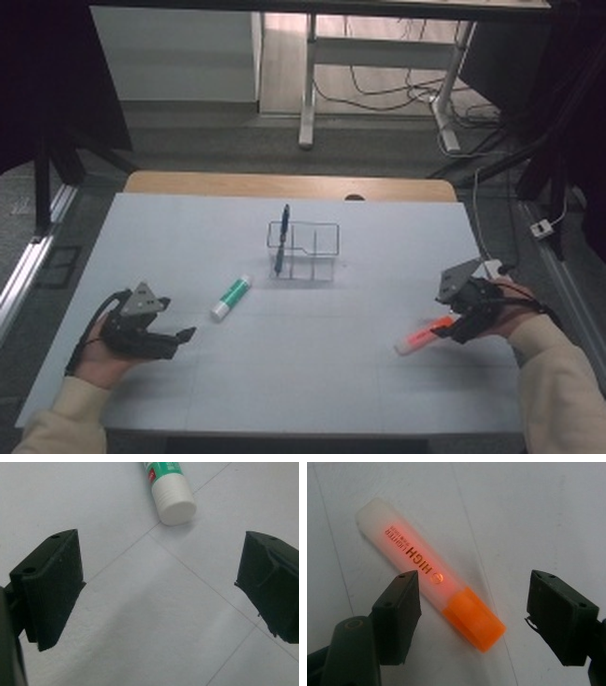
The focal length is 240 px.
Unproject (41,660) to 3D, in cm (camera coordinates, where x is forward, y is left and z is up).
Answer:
(13.5, 6.2, -5.0)

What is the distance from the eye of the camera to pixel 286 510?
17.3cm

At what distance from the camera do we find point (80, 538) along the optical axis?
6.61 inches

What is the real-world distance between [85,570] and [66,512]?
5.3 cm

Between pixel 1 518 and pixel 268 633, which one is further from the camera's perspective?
pixel 1 518

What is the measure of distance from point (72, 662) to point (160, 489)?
121mm

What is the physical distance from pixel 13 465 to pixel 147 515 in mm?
131

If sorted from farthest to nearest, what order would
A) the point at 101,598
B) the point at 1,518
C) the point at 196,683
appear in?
the point at 1,518 > the point at 101,598 > the point at 196,683

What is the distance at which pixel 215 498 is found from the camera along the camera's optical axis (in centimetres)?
17.9

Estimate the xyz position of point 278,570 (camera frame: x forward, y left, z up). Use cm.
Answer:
(8.1, -4.4, 0.1)

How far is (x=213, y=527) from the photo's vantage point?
0.168m

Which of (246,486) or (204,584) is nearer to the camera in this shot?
(204,584)

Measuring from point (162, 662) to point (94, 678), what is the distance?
3.9cm

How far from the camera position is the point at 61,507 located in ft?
0.590

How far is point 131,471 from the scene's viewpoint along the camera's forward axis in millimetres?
193

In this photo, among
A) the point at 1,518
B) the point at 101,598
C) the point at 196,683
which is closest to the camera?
the point at 196,683

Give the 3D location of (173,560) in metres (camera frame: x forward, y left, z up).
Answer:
(0.159, -0.016, 0.009)

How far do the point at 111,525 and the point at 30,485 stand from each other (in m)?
0.081

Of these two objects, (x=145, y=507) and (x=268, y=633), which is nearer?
(x=268, y=633)

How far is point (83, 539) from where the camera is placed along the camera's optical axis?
0.168 m

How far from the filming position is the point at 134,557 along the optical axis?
160mm

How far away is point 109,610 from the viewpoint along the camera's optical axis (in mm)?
146

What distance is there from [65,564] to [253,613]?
0.112 m
